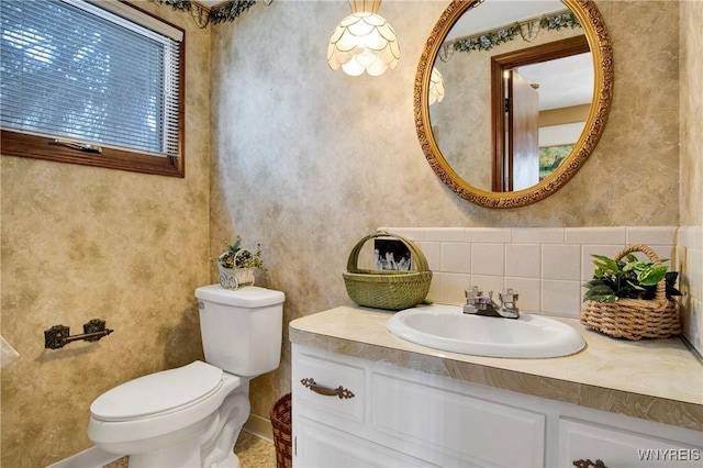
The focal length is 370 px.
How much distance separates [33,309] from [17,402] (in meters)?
0.37

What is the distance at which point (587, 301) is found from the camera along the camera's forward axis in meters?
1.13

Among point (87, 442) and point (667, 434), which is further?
point (87, 442)

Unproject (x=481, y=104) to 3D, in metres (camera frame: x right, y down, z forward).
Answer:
(0.47, -0.47, 1.34)

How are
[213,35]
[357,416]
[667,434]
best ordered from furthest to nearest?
1. [213,35]
2. [357,416]
3. [667,434]

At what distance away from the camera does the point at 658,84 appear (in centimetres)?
109

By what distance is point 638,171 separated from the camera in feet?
3.67

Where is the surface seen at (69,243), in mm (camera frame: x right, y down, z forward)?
(-1241, 41, 1631)

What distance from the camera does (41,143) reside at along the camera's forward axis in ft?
5.08

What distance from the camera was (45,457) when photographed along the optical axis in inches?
61.4

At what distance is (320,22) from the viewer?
175 centimetres

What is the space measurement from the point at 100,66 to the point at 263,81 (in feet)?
2.44

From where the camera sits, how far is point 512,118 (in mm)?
1288

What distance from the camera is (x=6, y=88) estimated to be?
4.81ft

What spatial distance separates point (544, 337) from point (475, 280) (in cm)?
35

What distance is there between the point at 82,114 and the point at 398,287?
5.30ft

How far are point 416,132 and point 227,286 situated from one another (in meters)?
1.11

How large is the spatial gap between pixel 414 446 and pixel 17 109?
1908 millimetres

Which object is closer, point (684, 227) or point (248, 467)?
point (684, 227)

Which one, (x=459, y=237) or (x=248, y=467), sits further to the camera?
(x=248, y=467)

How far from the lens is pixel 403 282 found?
1.27m

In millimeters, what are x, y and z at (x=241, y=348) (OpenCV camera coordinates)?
(-496, 516, 1664)

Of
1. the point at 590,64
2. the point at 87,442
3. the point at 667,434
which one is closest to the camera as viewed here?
the point at 667,434
